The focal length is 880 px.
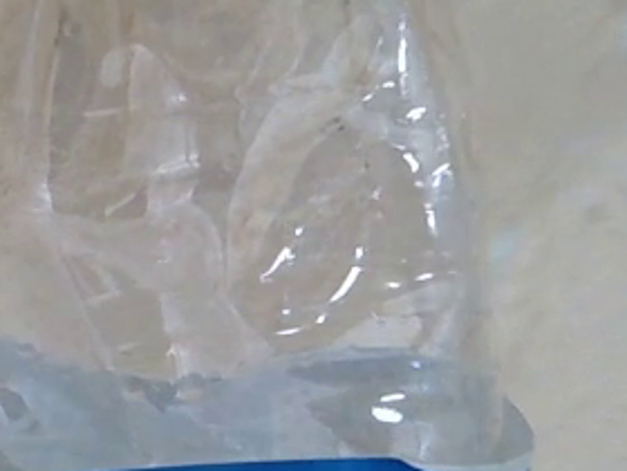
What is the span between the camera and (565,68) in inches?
8.57

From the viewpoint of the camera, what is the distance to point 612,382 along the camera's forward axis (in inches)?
8.26

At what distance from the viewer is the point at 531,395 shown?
8.31 inches

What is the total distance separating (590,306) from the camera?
0.212 metres

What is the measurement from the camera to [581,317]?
0.695 ft

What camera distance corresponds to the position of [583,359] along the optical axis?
0.211 metres

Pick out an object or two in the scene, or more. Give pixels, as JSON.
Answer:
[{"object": "crumpled clear plastic bottle", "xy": [157, 223]}]

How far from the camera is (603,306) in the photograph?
21.1cm

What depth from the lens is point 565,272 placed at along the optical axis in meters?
0.213
